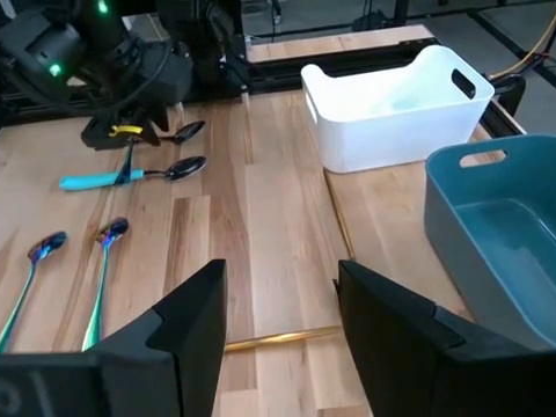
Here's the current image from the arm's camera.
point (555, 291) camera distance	0.344 metres
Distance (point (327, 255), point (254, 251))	0.075 metres
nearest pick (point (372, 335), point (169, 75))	Point (372, 335)
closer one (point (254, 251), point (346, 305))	Point (346, 305)
